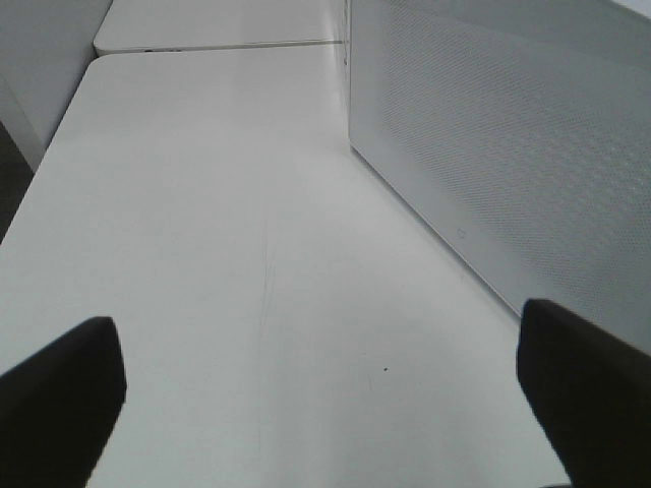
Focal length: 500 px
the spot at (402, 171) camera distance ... 46 cm
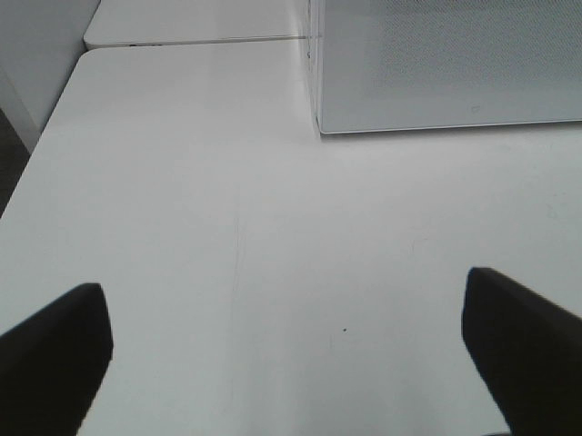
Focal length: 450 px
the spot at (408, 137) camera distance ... 55 cm
